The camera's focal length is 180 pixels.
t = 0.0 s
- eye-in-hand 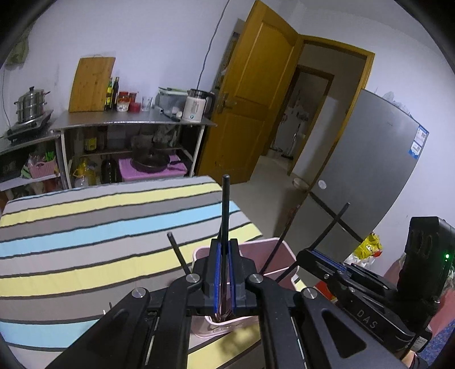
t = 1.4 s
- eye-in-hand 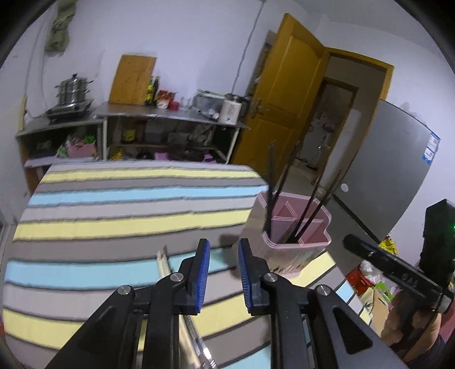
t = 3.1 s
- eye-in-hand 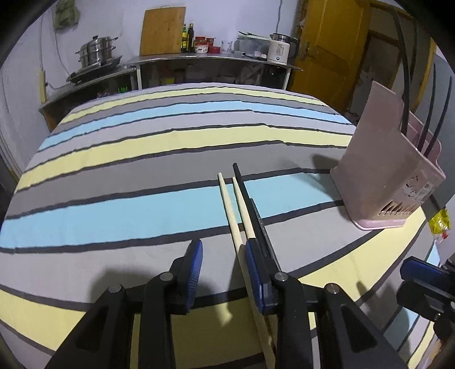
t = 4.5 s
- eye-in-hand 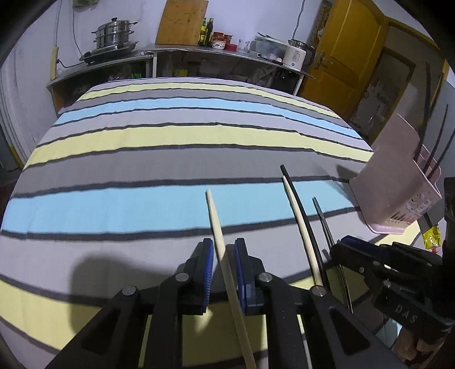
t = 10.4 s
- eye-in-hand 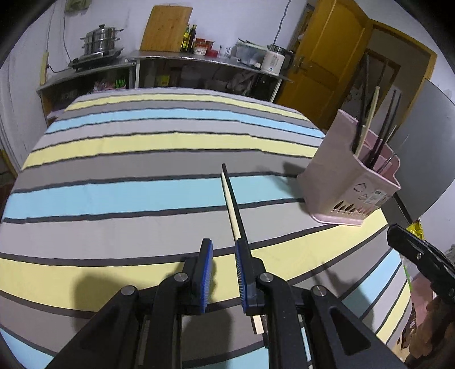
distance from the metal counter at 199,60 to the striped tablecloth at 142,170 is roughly 0.984 m
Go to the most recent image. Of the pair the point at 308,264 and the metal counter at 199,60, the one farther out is the metal counter at 199,60.
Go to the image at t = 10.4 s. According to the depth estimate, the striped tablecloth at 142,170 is 0.206 m from the camera.
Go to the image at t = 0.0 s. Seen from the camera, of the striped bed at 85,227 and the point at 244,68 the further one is the point at 244,68.
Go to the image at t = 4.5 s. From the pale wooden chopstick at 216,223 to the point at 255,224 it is 0.034 m.
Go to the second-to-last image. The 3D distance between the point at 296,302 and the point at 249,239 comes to 0.077 m.
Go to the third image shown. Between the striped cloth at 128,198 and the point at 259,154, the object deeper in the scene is the point at 259,154.
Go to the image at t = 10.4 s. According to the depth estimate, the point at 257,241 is 0.185 m from the camera.
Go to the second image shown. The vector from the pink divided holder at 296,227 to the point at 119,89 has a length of 1.522 m.
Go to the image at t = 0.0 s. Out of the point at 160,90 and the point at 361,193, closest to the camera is the point at 361,193.
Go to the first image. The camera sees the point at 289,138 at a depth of 3.621 m.
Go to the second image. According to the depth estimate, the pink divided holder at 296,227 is 0.276 m from the camera.
